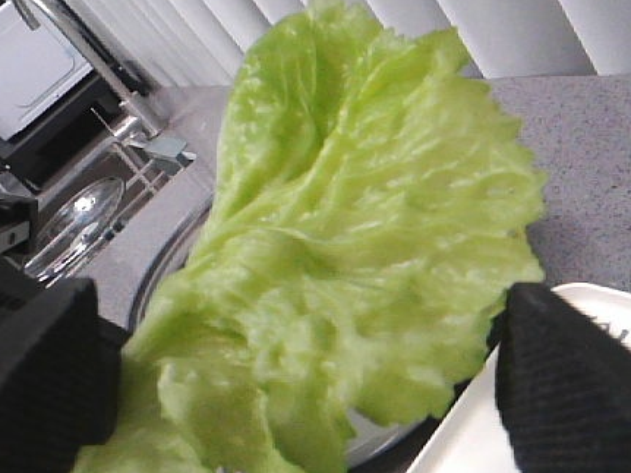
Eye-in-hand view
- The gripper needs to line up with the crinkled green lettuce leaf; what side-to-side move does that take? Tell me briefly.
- From here, 1.0 centimetres right.
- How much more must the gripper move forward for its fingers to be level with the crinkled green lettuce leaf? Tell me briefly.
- Around 2.0 centimetres forward.
